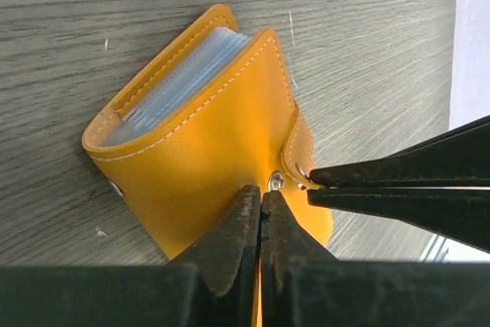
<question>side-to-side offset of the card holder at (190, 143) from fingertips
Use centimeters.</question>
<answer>left: 1.8 cm</answer>
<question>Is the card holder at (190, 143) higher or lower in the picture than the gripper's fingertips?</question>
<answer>higher</answer>
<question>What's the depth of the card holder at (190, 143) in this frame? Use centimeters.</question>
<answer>~11.9 cm</answer>
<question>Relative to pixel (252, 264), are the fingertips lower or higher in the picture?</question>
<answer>higher</answer>
